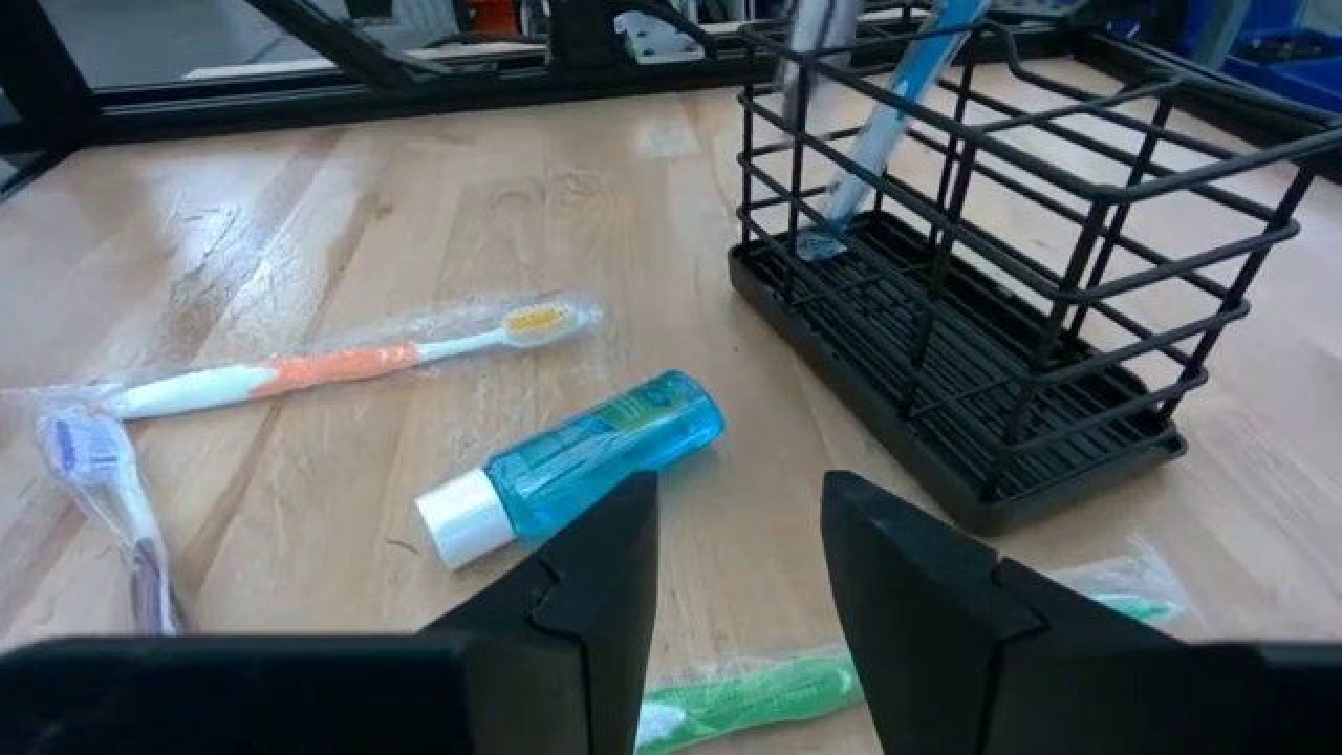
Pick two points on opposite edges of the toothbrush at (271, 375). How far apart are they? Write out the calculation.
True span ≈ 17.7 cm
Endpoints: (97, 408), (588, 316)
Span in the image = sqrt((588 - 97)^2 + (408 - 316)^2) = 500 px
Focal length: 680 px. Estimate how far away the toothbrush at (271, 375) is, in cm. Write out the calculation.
Distance from the camera = focal length * true span / span in the image = 680 * 17.7 / 500 = 24.1 cm
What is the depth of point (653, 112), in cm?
46.1
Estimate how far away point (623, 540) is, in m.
0.077
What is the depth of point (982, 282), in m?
0.255
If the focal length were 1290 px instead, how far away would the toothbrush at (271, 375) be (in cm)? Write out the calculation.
Distance from the camera = focal length * true span / span in the image = 1290 * 17.7 / 500 = 45.7 cm
